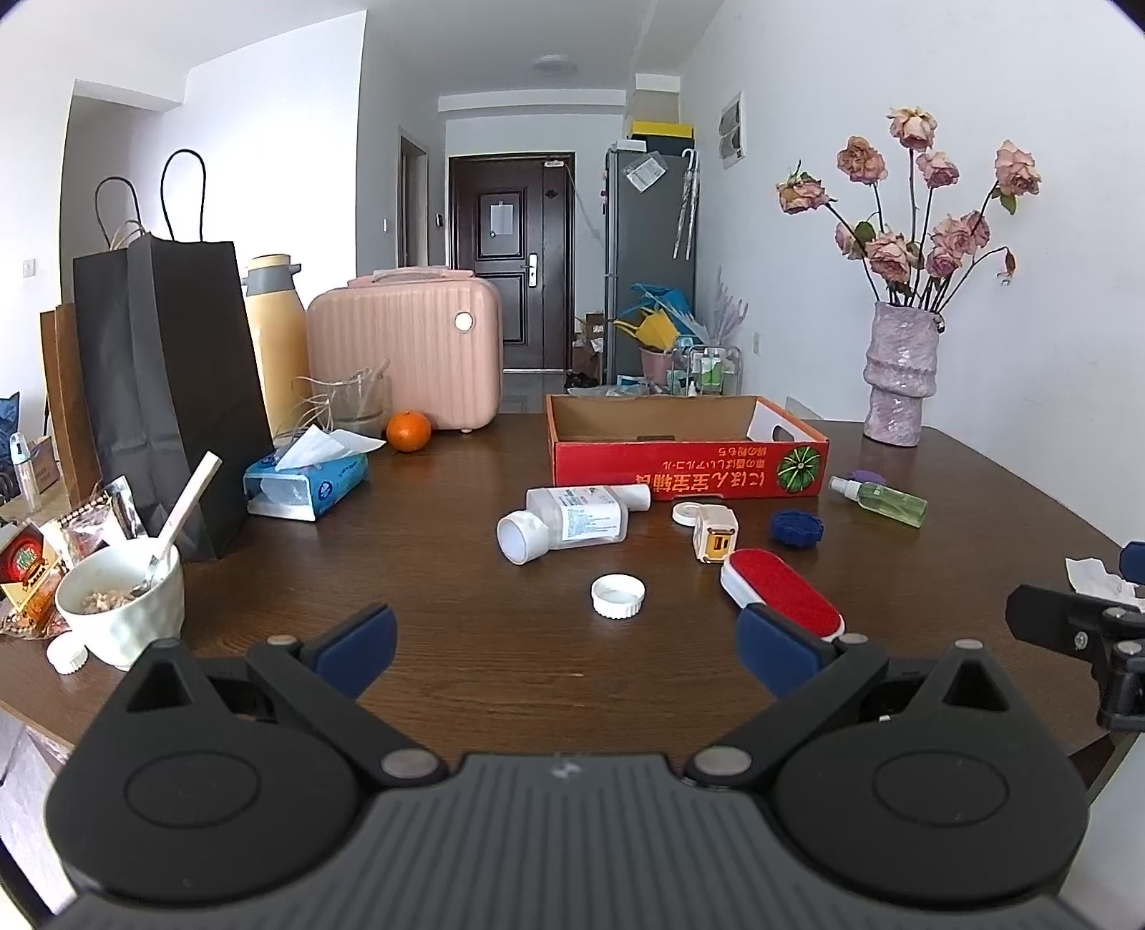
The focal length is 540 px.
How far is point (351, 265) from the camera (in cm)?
268.4
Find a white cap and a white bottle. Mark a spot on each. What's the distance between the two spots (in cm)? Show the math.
White cap: pixel (522, 534), depth ≈ 45.7 cm
White bottle: pixel (558, 518), depth ≈ 47.9 cm
Gap in the image plane ≈ 3.3 cm
Depth gap = 47.9 − 45.7 = 2.2 cm
Distance = √(gap in the image plane² + depth gap²) = √(3.3² + 2.2²) = 4.0 cm
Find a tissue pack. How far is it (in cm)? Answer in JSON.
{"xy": [308, 492], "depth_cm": 52.9}
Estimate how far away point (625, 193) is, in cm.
298.8
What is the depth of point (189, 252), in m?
0.428
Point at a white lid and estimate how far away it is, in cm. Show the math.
Position in the image: (617, 595)
Edges: (592, 596), (644, 596)
Size in the image = 644 − 592 = 52 px
Actual size ≈ 4.1 cm
Depth = focal length × actual size ÷ size in the image = 540 × 4.1 ÷ 52 = 42.6 cm
